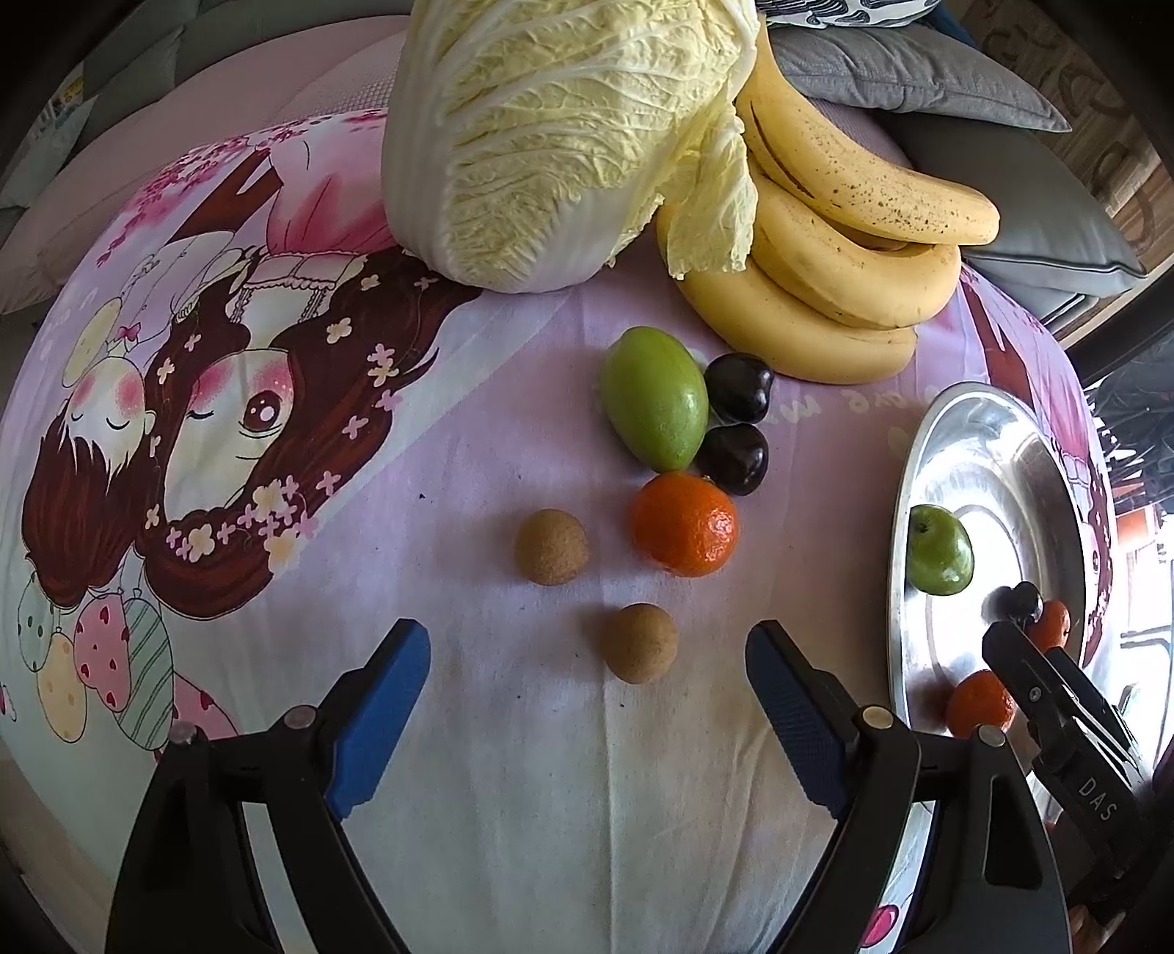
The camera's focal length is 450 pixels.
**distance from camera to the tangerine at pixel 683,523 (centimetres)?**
Around 13.8cm.

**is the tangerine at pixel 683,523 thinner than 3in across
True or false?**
true

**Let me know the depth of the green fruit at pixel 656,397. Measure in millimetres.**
That's 147mm.

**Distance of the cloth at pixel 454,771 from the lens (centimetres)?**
It's 13.4cm away.

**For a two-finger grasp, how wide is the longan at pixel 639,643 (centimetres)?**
Around 2.5cm across.

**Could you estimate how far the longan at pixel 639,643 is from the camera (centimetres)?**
Roughly 13.7cm from the viewpoint.

